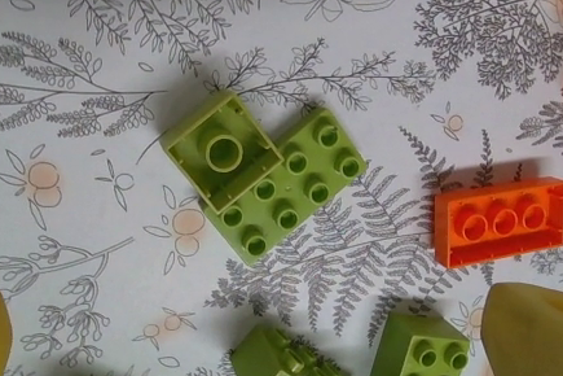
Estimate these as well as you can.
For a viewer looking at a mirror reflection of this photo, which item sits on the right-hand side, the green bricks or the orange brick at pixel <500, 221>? The green bricks
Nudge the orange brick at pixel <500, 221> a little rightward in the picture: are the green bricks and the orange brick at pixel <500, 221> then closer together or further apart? Further apart
